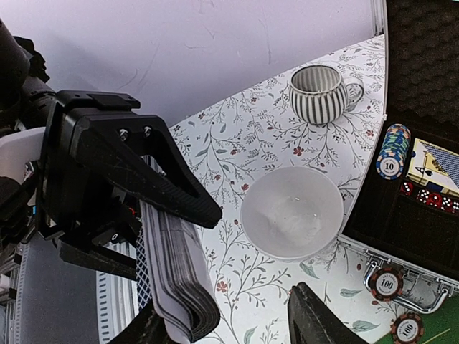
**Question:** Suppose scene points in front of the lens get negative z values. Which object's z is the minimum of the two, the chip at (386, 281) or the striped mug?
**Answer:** The striped mug.

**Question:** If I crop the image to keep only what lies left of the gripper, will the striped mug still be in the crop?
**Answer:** No.

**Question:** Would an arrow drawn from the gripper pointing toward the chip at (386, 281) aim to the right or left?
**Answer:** Right.

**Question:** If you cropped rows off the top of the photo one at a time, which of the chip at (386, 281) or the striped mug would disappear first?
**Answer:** The striped mug.

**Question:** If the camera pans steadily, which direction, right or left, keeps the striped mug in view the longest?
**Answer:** Right.

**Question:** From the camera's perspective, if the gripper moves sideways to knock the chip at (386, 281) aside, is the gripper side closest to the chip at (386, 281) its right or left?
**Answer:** Right.

